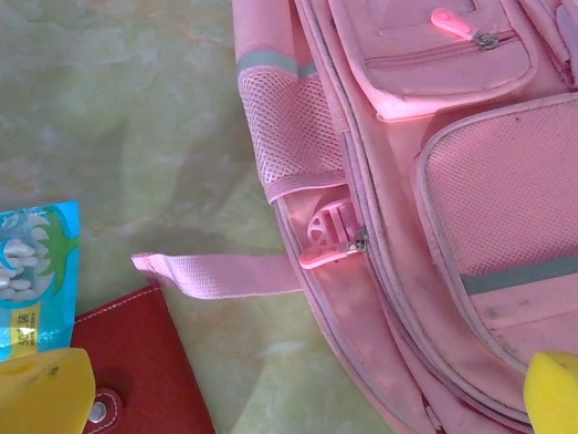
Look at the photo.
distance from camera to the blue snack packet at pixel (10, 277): 0.244 m.
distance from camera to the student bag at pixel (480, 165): 0.227 m.
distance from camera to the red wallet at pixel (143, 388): 0.239 m.
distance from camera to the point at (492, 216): 0.221 m.
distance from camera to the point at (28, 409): 0.077 m.
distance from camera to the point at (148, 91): 0.307 m.
